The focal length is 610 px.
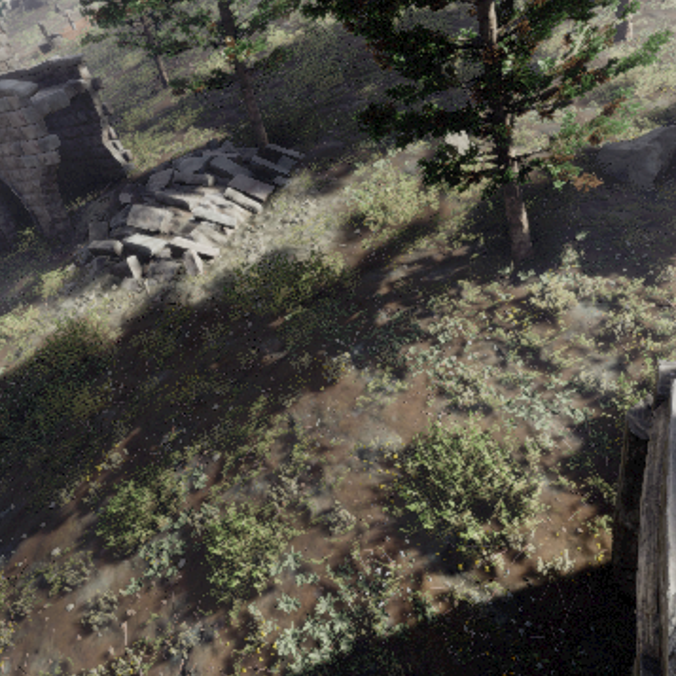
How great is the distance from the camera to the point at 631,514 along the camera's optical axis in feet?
21.2

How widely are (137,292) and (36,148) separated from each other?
18.0ft

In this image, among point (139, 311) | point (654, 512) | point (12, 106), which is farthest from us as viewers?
point (12, 106)

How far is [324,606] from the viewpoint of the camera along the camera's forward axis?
793cm

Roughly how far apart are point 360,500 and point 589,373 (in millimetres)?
3766

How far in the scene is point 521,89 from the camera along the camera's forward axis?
831cm

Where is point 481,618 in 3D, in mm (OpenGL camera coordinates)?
(1547, -3092, -7543)

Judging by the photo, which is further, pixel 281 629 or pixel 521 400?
pixel 521 400

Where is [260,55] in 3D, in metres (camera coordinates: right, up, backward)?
(-3.30, 11.99, -24.27)

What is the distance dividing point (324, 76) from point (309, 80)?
2.13 feet

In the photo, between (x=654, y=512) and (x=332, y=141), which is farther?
(x=332, y=141)

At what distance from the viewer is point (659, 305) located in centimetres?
1005

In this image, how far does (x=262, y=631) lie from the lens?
785 centimetres

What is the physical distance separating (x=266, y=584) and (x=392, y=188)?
8636 millimetres

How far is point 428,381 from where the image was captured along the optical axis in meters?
10.0

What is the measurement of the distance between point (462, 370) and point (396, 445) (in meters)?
1.79

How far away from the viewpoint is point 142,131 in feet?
73.7

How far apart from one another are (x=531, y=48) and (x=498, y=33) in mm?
2466

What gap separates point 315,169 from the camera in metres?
16.0

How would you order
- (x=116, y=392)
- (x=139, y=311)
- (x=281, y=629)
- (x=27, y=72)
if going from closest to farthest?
(x=281, y=629) < (x=116, y=392) < (x=139, y=311) < (x=27, y=72)

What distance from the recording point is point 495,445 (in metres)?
9.09

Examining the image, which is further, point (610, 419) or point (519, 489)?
point (610, 419)

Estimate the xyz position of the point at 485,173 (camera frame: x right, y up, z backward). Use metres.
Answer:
(2.34, 2.71, -9.96)
